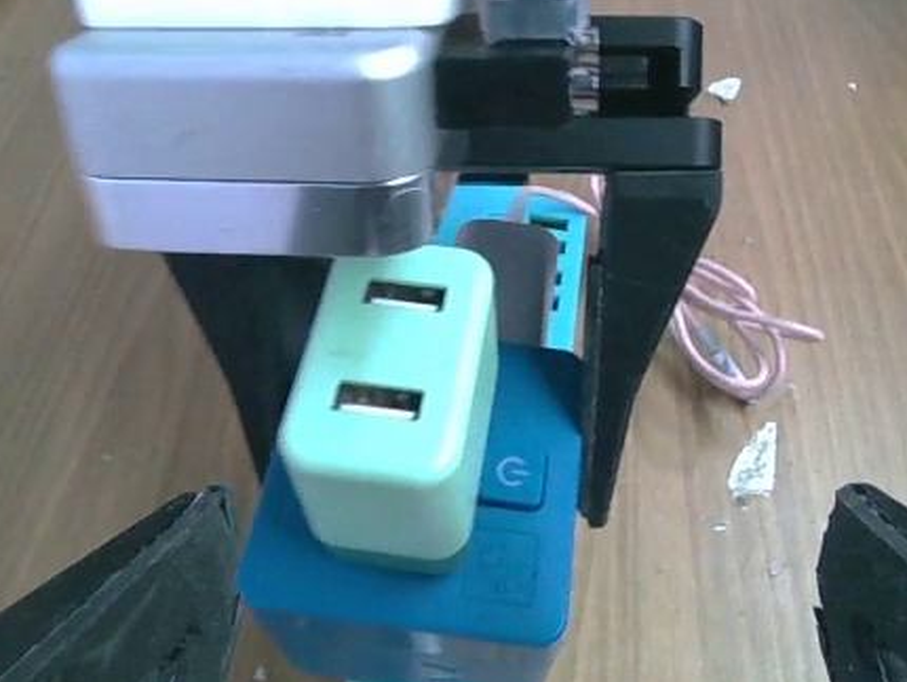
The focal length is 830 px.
Input: Say left or right: where is the plug at (384, 425) relative to the gripper in the picture?
Output: Left
Input: In the direction the gripper is pointing, would moving 1 cm take the fingertips beyond the plug at (384, 425)?
Output: No
